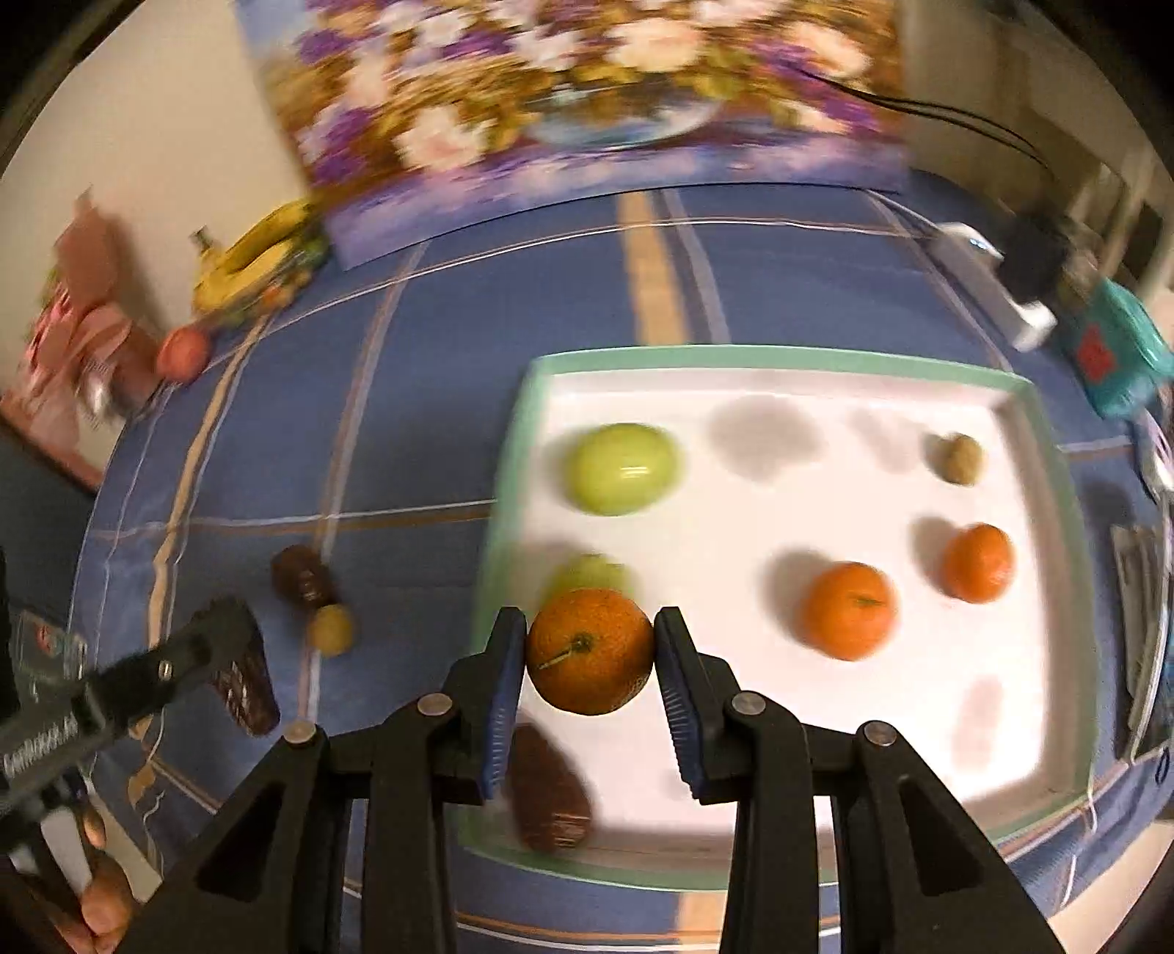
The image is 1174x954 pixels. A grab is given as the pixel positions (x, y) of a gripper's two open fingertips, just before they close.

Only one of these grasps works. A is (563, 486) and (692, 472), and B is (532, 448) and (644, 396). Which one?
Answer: A

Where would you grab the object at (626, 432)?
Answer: [[567, 514], [685, 450]]

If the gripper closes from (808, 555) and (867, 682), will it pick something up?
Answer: Yes

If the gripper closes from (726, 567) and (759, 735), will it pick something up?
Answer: No

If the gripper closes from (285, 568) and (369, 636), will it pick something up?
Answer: Yes

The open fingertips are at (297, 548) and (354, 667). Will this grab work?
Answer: Yes

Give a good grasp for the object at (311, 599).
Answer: [[320, 672], [322, 538]]

